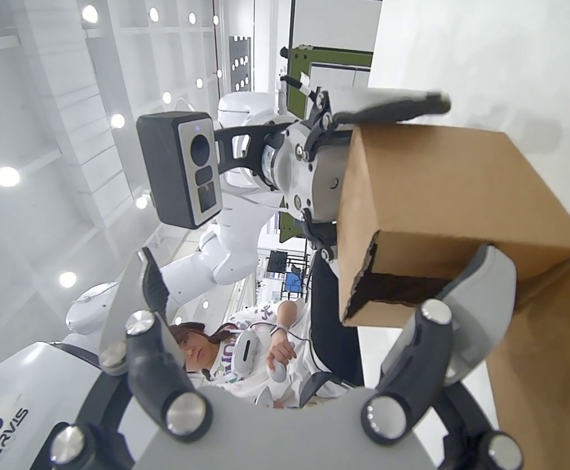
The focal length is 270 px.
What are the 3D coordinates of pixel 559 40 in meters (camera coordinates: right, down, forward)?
(0.112, -0.080, 0.089)

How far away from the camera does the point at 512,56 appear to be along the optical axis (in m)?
0.117

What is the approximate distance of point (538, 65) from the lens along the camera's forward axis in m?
0.101

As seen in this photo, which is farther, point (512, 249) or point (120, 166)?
point (120, 166)

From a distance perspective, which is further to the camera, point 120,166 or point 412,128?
point 120,166

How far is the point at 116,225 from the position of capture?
465.9cm

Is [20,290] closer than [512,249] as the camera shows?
No

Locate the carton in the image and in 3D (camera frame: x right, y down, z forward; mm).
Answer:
(451,188), at (65, -18, 98)

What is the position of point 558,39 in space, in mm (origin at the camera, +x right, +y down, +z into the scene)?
(113, -81, 90)

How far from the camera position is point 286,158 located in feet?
0.646

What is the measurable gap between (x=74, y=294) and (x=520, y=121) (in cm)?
543.6

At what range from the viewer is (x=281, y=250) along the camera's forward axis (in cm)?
529.9

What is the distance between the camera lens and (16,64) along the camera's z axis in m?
3.172

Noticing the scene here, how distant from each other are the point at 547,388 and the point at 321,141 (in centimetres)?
15.4

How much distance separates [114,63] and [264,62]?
2832mm

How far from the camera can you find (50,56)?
3.334 m

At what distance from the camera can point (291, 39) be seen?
1251 millimetres

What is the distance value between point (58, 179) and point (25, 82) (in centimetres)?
134.0
